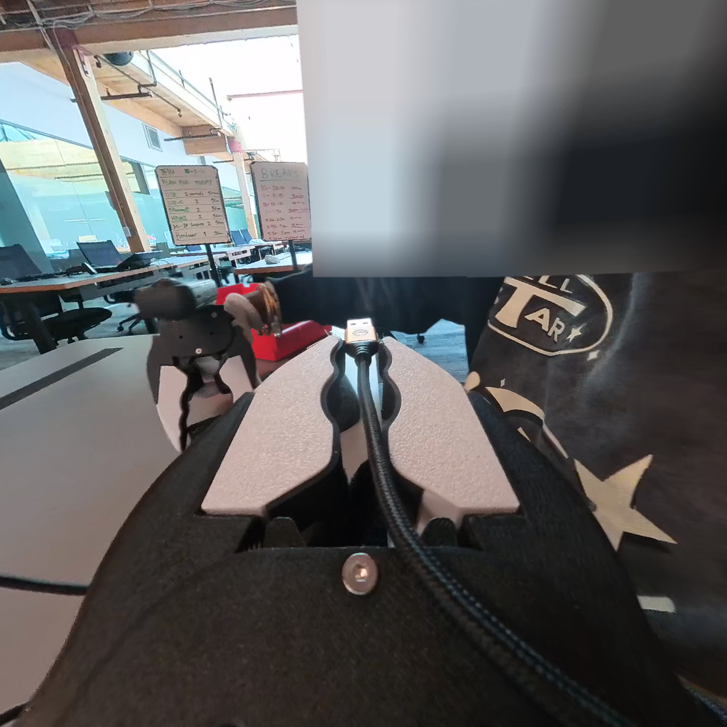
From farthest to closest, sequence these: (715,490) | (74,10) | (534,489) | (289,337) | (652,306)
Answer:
(74,10) → (289,337) → (652,306) → (715,490) → (534,489)

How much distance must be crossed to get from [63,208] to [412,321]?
633.1cm

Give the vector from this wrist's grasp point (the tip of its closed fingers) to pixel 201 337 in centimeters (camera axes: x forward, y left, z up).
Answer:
(18.2, 17.2, 1.8)

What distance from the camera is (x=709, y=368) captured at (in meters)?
0.143

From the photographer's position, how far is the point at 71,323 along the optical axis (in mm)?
2346

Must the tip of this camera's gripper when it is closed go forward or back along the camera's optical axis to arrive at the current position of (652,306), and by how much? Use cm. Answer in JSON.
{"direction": "forward", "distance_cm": 2.8}

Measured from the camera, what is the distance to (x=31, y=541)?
239mm

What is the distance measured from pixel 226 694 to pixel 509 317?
1.027 ft

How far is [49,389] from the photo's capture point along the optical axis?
512 millimetres

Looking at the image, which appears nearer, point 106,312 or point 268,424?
point 268,424

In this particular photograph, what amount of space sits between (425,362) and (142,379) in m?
0.573

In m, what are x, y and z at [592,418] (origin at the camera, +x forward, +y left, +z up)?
(0.180, -0.135, -0.032)

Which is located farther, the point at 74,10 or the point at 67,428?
the point at 74,10

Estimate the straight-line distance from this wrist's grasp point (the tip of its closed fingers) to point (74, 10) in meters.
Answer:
5.469

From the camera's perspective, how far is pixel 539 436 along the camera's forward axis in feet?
0.715

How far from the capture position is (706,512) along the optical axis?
4.96 inches

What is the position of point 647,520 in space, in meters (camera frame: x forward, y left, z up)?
(0.140, -0.130, -0.072)

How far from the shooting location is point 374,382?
1.343ft

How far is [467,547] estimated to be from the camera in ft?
0.203

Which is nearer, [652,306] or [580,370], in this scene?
[652,306]

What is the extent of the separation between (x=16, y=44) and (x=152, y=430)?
563.8cm

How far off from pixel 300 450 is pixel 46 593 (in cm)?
26.6

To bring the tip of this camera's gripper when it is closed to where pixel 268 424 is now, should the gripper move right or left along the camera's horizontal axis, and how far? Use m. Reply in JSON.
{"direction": "left", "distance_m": 0.025}

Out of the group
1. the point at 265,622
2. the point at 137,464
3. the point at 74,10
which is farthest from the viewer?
the point at 74,10

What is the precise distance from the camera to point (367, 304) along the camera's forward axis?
0.433 meters

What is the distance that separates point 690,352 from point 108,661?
0.750 feet

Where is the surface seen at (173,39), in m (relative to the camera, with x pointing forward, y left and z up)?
(3.221, 2.009, 3.417)
